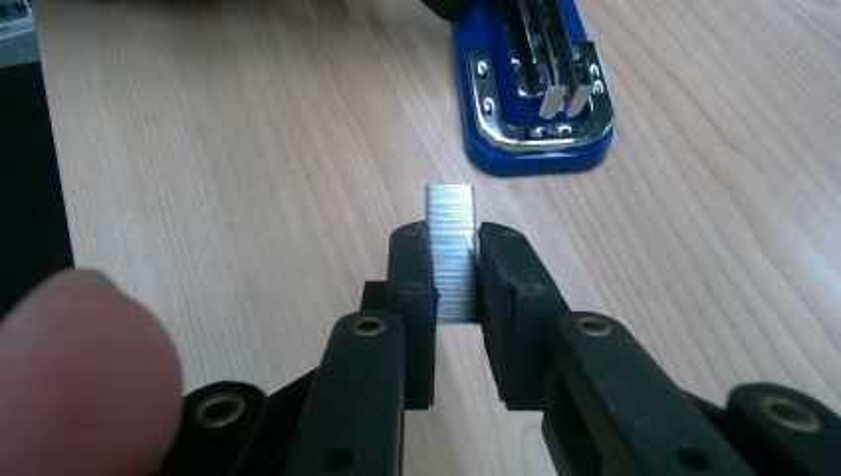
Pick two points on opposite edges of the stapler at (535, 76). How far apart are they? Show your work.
True span ≈ 5.5 cm
Opposite edges: (461, 97), (599, 59)
Apparent span = sqrt((599 - 461)^2 + (97 - 59)^2) = 143 px
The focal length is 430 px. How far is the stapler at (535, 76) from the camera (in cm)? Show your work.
Distance = focal length * true span / apparent span = 430 * 5.5 / 143 = 16.5 cm
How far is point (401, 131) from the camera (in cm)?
17.8
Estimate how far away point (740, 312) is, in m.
0.153
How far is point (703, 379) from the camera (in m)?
0.145
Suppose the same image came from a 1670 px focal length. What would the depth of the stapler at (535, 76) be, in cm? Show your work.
Distance = focal length * true span / apparent span = 1670 * 5.5 / 143 = 64.2 cm
